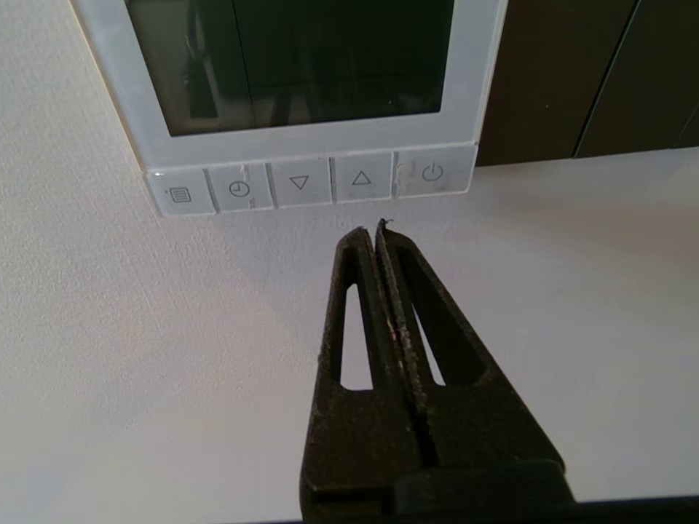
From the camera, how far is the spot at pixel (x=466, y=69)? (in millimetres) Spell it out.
one hundred six millimetres
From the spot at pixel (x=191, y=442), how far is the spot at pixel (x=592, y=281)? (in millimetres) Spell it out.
two hundred thirteen millimetres
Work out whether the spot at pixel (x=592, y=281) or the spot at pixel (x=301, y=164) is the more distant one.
the spot at pixel (x=592, y=281)
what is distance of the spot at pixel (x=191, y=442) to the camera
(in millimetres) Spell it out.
two hundred fifty millimetres
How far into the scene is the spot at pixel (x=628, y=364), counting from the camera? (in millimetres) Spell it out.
two hundred forty millimetres
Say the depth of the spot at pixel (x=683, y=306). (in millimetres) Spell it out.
two hundred eleven millimetres
